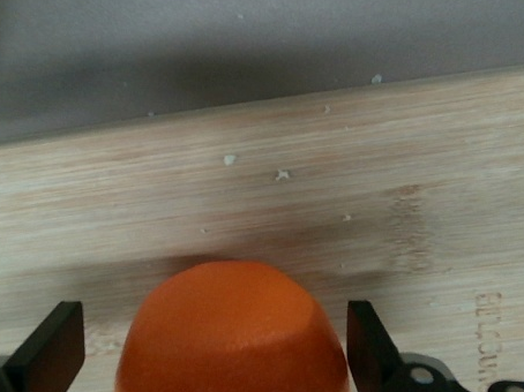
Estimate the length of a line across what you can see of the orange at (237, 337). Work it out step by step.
True span ≈ 6.4 cm
Edges: (127, 337), (336, 337)
Span in pixels = 336 - 127 = 209 px
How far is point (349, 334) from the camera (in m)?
0.144
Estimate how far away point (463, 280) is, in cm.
17.0
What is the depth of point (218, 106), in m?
0.164
